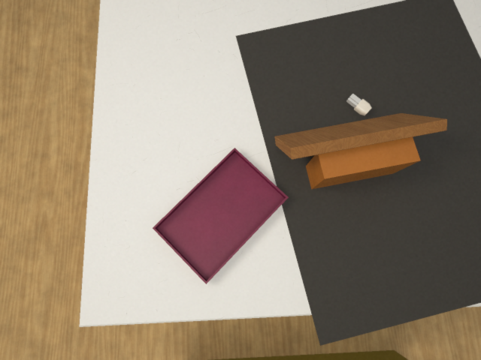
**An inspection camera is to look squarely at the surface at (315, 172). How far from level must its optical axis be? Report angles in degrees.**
0

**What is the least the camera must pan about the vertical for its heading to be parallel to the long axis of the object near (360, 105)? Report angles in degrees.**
47

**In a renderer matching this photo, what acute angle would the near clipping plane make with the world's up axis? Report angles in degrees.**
77

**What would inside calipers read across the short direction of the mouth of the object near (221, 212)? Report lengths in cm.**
9

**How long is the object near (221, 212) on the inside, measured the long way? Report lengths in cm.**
14

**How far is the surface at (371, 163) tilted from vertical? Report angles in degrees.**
90

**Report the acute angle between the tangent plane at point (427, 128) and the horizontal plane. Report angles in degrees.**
30

